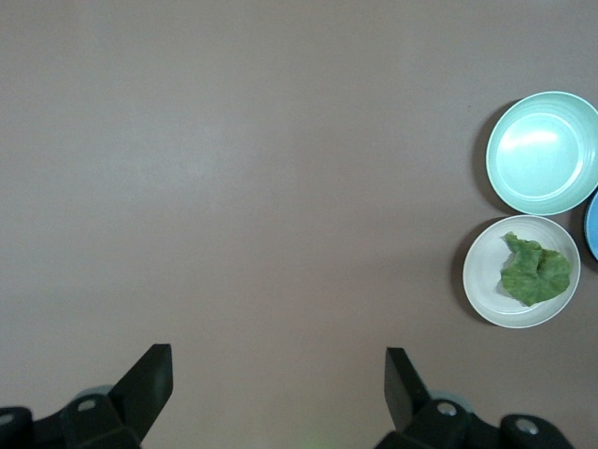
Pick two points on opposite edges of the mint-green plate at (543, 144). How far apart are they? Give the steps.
True size ≈ 19.5 cm
Edge pixels: (541, 93), (541, 214)
Apparent size = 214 - 93 = 121 px
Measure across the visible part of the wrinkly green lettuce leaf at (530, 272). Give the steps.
True size ≈ 9.5 cm
Edge pixels: (518, 299), (542, 248)
Apparent size = sqrt((542 - 518)^2 + (299 - 248)^2) = 56 px
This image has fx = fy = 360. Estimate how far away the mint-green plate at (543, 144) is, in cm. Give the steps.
Distance = focal length * true size / apparent size = 360 * 19.5 / 121 = 58.0 cm
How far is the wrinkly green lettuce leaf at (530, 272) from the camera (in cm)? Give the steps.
Distance = focal length * true size / apparent size = 360 * 9.5 / 56 = 61.1 cm
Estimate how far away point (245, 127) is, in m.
0.606
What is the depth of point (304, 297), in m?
0.644
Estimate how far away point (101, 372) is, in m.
0.667
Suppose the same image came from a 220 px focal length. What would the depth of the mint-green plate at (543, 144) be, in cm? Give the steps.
Distance = focal length * true size / apparent size = 220 * 19.5 / 121 = 35.5 cm
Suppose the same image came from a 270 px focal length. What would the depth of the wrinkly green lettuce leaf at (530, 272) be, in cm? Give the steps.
Distance = focal length * true size / apparent size = 270 * 9.5 / 56 = 45.8 cm
